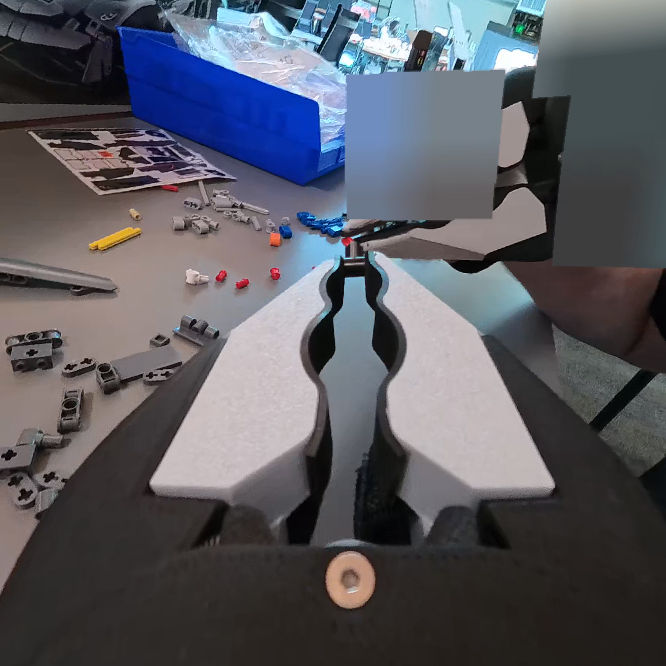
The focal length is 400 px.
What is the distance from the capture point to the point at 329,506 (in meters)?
0.196

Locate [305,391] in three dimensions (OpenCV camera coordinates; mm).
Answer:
(-5, 11, 82)

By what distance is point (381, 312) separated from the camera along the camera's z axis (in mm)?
103

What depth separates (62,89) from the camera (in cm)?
50.3

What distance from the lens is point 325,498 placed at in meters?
0.199

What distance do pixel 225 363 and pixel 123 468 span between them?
0.027 metres

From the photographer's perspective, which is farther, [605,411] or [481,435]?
[605,411]

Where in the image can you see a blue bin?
(216, 111)

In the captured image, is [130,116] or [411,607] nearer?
[411,607]

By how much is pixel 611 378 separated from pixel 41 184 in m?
2.055

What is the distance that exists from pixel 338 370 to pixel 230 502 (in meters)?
0.202

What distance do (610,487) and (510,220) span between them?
14.5 centimetres

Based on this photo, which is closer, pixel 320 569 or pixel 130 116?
pixel 320 569

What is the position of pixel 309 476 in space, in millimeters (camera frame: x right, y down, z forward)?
(-4, 25, 75)

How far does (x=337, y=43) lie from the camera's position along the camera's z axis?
2.904 metres

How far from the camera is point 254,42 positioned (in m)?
0.538

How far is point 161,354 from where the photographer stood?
23.7 cm

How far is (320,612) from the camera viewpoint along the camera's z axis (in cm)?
5.0
